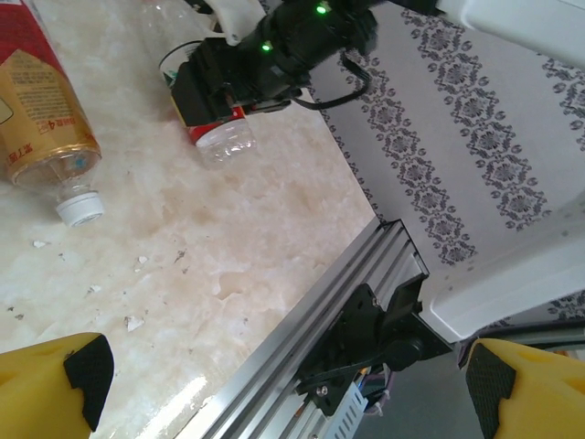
Could you estimate how far pixel 517,129 is from the camera? (in inches) Round it. Format: JSON -> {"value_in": 22}
Say the depth of pixel 208,375. (in inches) Round it. Format: JSON -> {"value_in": 13}
ok so pixel 169,159 and pixel 176,424, which one is further away from the camera in this shot
Format: JSON -> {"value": "pixel 169,159"}
What distance separates pixel 470,313 from the camera? (in inches) Round it. Format: JSON -> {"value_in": 13}
Compute the depth of pixel 488,162 in camera coordinates. (in inches) Round it. Format: JSON -> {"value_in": 23}
the depth at pixel 79,26? (in inches) Round it. Format: JSON -> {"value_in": 14}
